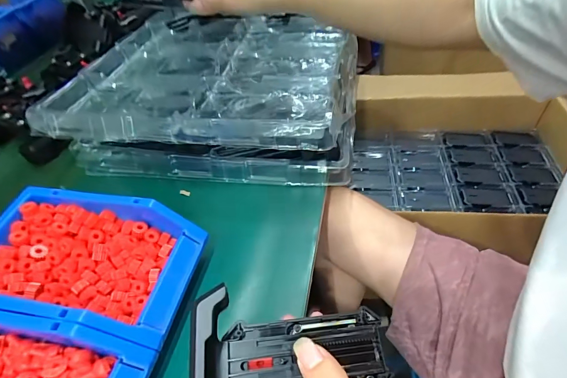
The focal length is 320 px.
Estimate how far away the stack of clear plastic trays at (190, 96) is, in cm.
48.8
